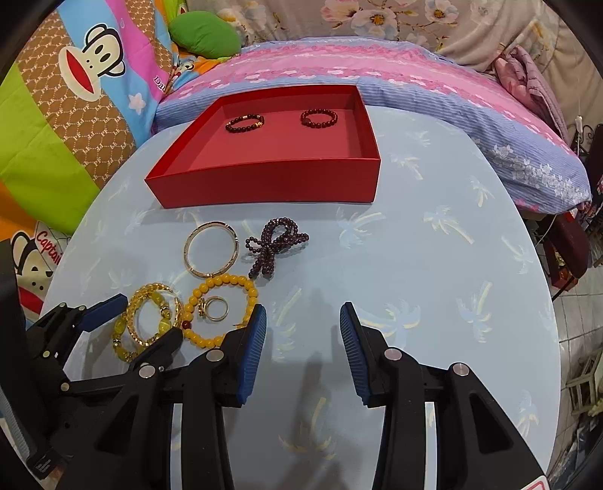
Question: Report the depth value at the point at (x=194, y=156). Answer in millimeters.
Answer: 295 millimeters

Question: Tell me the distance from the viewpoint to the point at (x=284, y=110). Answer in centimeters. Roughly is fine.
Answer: 35 centimeters

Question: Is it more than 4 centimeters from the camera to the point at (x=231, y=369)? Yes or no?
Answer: Yes

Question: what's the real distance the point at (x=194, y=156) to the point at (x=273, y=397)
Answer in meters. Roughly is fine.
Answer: 0.32 meters

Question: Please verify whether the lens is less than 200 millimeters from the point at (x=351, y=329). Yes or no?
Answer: Yes

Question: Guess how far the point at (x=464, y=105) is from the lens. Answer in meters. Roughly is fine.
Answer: 0.32 meters

